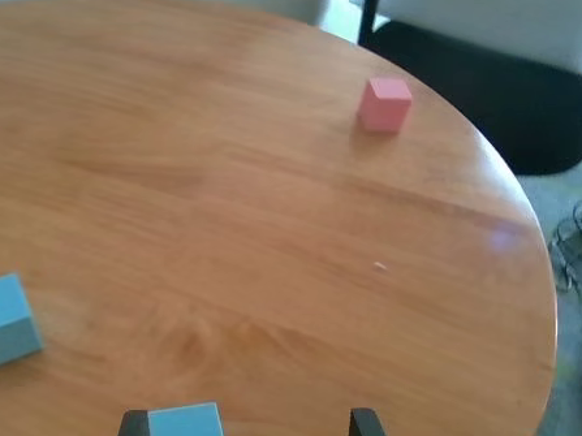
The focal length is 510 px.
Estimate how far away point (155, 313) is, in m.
0.288
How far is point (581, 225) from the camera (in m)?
1.494
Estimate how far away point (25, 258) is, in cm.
30.6
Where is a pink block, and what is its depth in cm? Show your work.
Location: (387, 96)
Edges: (378, 131), (392, 78)
Size in pixels = sqrt((392 - 378)^2 + (131 - 78)^2) = 55 px
Physical size: about 4.3 cm
Distance = focal length * physical size / size in pixels = 510 * 4.3 / 55 = 39.9 cm
